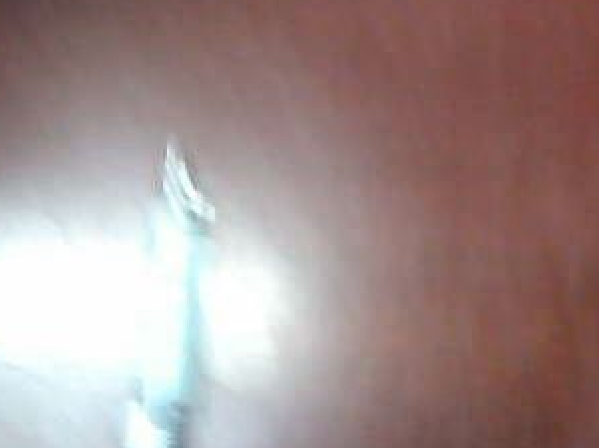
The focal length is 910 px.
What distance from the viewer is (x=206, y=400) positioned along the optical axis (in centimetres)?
20.4

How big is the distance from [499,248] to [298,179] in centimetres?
5.0

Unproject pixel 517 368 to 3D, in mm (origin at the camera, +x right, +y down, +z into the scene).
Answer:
(49, 33, 206)

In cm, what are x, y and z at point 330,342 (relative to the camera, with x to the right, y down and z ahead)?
(0.7, 2.7, 20.8)

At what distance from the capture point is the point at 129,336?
209 mm

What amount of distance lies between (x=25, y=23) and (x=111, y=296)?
78 mm

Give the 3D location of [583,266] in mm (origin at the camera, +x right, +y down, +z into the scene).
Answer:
(66, 10, 214)

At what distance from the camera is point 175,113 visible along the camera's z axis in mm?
228

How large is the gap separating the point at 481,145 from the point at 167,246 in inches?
3.14

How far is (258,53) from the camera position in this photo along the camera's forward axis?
0.767 ft

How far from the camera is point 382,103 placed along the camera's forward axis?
0.750ft

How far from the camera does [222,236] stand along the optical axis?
0.217m

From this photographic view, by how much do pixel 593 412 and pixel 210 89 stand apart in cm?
11.9

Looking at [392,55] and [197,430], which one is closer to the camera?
[197,430]

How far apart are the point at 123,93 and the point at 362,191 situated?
0.214 feet

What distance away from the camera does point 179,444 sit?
200 millimetres

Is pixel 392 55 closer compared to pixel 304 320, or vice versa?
pixel 304 320

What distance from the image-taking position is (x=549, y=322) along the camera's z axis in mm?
209

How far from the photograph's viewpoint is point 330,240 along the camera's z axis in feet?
0.709

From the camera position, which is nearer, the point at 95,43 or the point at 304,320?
the point at 304,320

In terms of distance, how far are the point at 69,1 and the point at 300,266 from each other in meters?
0.094
